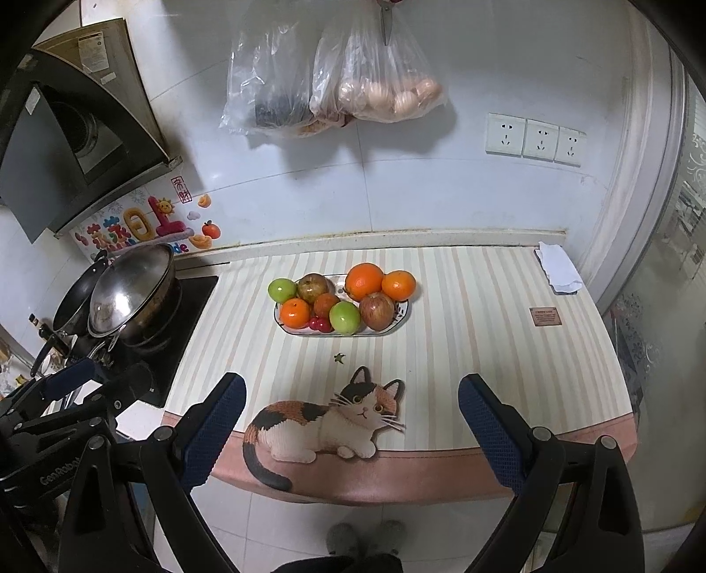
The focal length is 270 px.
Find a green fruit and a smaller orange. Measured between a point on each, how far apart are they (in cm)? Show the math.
Green fruit: pixel (344, 317), depth ≈ 47.8 cm
Smaller orange: pixel (398, 283), depth ≈ 50.0 cm
Difference in the image plane ≈ 11.6 cm
Depth difference = 50.0 - 47.8 = 2.2 cm
Straight-line distance = √(difference in the image plane² + depth difference²) = √(11.6² + 2.2²) = 11.8 cm
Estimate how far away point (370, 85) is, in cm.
32.9
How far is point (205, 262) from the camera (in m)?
0.764
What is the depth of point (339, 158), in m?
0.521
